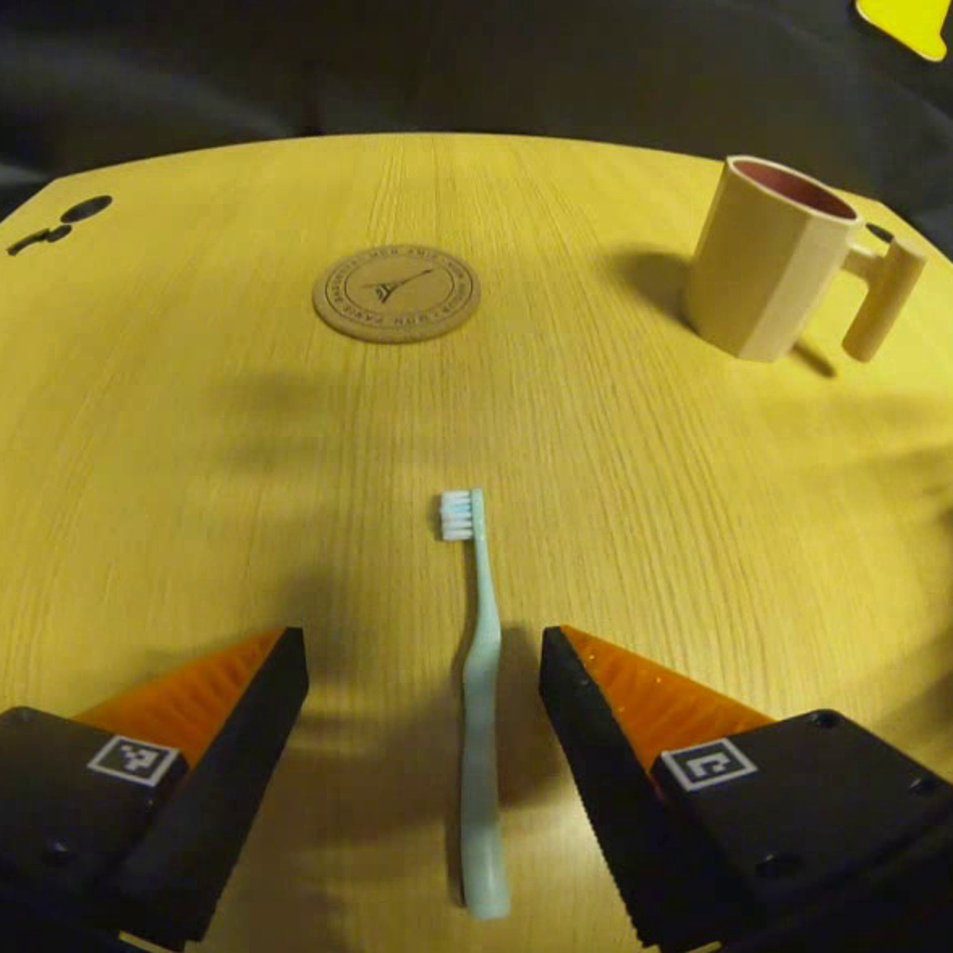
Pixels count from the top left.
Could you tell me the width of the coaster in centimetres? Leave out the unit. 9.2
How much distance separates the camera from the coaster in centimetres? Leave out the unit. 28.0
